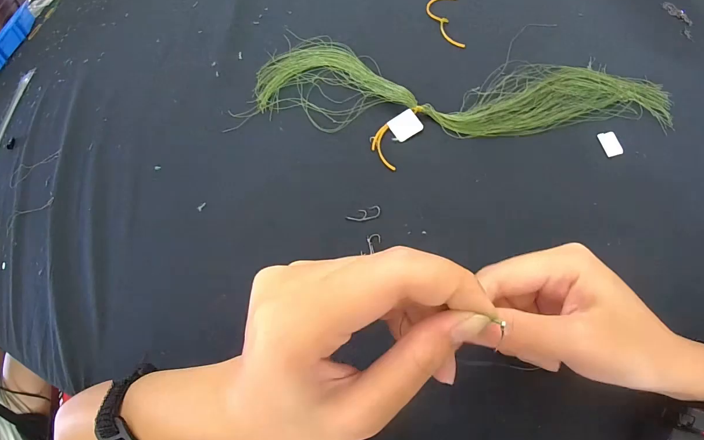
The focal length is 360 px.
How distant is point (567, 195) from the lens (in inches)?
8.41

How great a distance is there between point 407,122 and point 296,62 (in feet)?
0.371

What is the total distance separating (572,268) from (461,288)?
2.85 inches

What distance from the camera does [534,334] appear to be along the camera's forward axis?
0.412 feet

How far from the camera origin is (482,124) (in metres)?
0.236

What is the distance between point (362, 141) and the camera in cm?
24.4

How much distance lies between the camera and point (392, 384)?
4.11 inches

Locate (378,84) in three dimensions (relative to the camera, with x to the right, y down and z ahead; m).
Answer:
(0.016, -0.100, 0.253)

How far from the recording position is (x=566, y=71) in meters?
0.247

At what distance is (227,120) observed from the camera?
10.36 inches

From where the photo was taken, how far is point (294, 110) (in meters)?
0.260

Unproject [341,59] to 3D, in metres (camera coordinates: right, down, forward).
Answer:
(-0.014, -0.129, 0.270)

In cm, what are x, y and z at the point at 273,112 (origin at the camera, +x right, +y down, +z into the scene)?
(-6.3, -8.1, 26.3)

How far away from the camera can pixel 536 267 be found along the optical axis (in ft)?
0.468

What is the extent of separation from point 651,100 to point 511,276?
0.824ft
